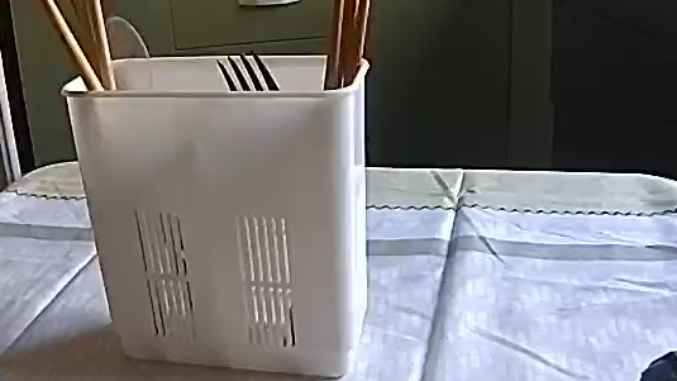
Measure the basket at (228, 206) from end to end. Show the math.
Real size ≈ 16.6 cm
Edges: (213, 59), (217, 365)
Size in the image = √((217 - 213)² + (365 - 59)²) = 306 px
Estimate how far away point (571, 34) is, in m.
1.653
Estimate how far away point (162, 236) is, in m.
0.389
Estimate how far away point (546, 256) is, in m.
0.513
